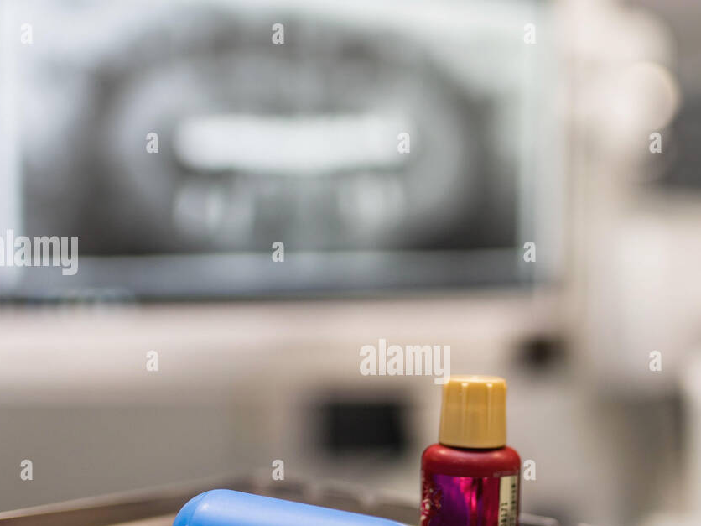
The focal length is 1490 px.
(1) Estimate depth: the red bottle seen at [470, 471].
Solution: 41.2 cm.
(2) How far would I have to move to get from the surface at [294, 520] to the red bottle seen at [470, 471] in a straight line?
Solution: Roughly 5.1 cm.
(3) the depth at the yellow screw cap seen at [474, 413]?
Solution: About 41.9 cm from the camera.
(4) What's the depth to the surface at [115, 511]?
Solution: Close to 44.7 cm.
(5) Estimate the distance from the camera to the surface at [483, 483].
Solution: Somewhere near 41.1 cm.
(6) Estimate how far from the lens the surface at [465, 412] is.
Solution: The camera is 42.0 cm from the surface at [465, 412].
